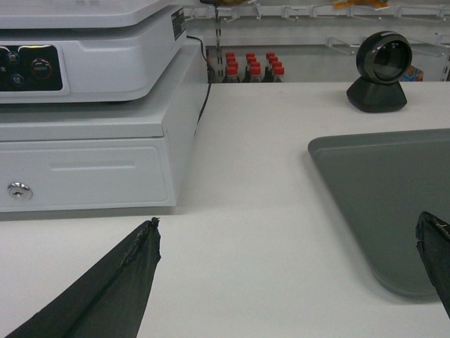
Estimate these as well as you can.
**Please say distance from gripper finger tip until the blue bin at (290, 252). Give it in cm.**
no blue bin in this image

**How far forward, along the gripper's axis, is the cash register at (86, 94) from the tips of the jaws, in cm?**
18.6

